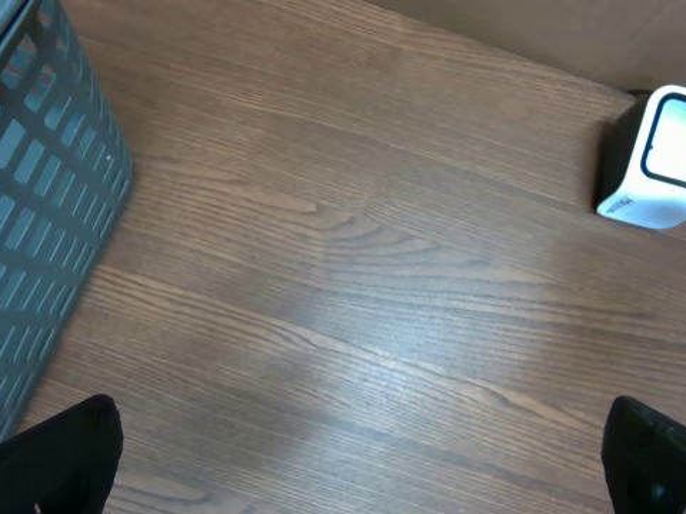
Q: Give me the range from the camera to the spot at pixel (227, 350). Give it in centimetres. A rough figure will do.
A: 44 centimetres from the camera.
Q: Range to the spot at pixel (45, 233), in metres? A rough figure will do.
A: Roughly 0.31 metres.
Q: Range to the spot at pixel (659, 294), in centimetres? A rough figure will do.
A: Roughly 49 centimetres.
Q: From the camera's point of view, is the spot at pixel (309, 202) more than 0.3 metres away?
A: Yes.
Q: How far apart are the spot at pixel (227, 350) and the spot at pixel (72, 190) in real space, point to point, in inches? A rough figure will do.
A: That's roughly 8 inches.
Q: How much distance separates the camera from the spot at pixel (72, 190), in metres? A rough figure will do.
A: 0.32 metres from the camera.
